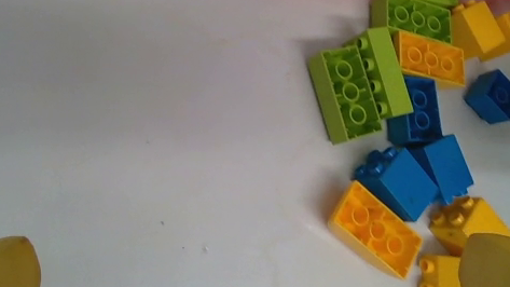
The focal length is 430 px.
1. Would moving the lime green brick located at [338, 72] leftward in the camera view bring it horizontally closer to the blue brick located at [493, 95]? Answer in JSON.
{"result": "no"}
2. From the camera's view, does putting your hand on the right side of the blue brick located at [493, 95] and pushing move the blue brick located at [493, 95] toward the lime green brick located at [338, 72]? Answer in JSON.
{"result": "yes"}
